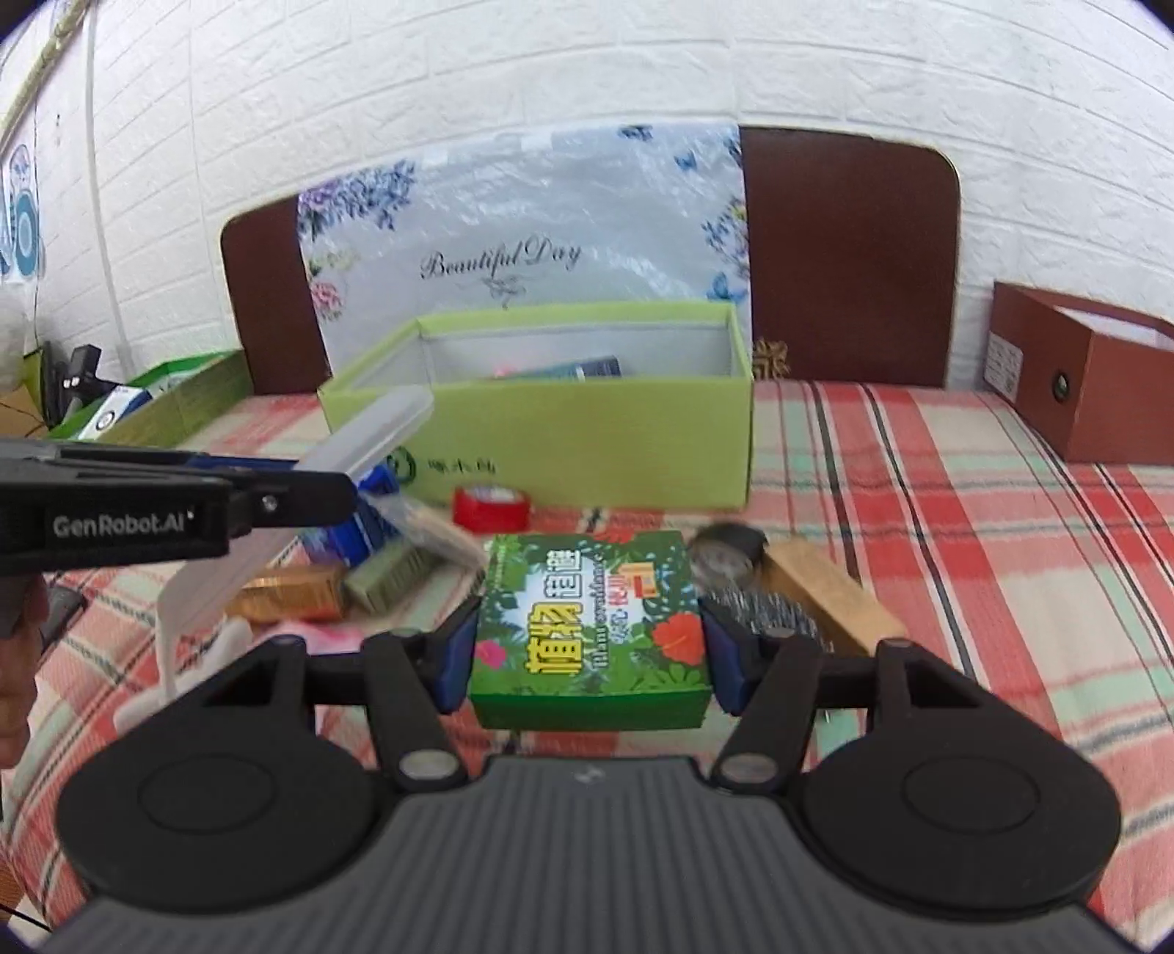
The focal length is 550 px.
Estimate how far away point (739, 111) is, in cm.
40.0
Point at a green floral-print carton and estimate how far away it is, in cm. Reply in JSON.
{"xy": [588, 627], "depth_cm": 12.3}
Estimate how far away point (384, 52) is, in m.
0.422
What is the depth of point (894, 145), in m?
0.364
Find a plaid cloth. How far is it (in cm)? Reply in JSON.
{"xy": [1033, 571], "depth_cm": 23.6}
